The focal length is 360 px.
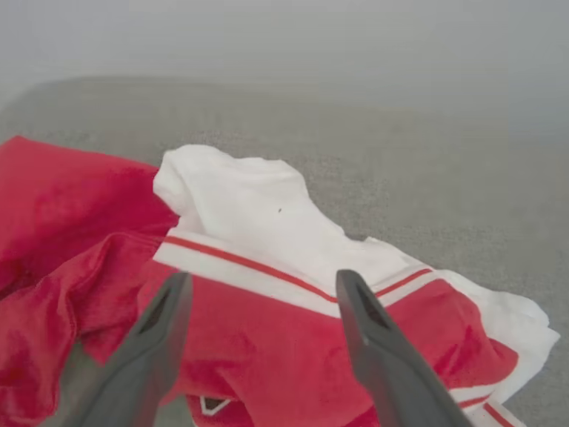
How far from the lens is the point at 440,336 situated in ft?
0.538

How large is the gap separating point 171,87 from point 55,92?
96 mm

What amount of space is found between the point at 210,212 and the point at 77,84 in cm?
21.2

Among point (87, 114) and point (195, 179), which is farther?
point (87, 114)

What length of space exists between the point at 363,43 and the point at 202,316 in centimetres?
34.2

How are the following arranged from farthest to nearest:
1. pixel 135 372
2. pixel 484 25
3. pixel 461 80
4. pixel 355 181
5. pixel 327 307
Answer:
pixel 461 80 → pixel 484 25 → pixel 355 181 → pixel 327 307 → pixel 135 372

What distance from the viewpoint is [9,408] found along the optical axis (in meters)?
0.151

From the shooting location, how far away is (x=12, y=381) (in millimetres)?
158

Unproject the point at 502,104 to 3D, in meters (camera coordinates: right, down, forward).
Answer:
(0.260, -0.130, 0.442)

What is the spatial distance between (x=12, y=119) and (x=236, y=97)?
17.8cm

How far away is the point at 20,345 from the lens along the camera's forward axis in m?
0.166

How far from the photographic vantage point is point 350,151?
0.917 feet

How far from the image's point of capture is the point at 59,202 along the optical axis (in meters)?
0.189

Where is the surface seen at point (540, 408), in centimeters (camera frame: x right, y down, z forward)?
(15.0, 11.4, 21.1)

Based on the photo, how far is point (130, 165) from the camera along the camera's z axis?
20.7 centimetres

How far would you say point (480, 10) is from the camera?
0.337 metres

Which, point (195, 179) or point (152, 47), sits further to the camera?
point (152, 47)
